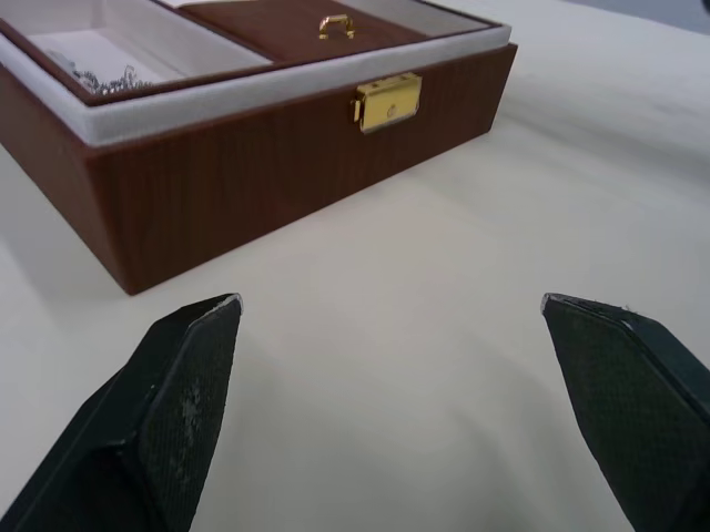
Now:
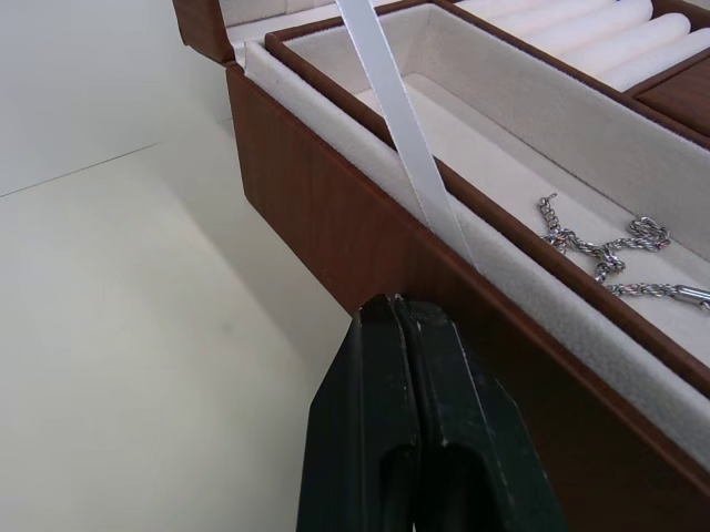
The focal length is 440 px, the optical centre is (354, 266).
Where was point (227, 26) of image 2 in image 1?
out of view
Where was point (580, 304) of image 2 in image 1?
[14, 47]
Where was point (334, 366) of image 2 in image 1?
on the gripper
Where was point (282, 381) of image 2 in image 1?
out of view
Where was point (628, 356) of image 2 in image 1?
[23, 62]
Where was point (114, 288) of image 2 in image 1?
out of view
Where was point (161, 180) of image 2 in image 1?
out of view
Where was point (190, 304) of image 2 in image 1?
out of view
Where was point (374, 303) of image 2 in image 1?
on the gripper
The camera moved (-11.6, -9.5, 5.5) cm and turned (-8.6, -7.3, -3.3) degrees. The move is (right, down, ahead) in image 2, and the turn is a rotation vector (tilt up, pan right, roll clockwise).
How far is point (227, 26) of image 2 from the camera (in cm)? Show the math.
Same point in image 1: out of view, so can't triangulate
Depth by eye ≈ 14.0 cm
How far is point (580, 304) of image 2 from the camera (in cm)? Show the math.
Same point in image 1: (14, 47)
Lens distortion: small
Corrected for the turn = (14, 47) rotated by (8.6, 7.3, 3.3) degrees = (85, -37)
Parallax in x = 85 - 580 = -495 px
Pixels from centre = 85 - 354 = -269 px
Depth = (focal length × move right - pixels from centre × move ahead) / parallax = (440 × (-11.6) - (-269) × 5.5) / (-495) = (-5104 - (-1479.5)) / (-495) = -3624.5 / (-495) = 7.3 cm
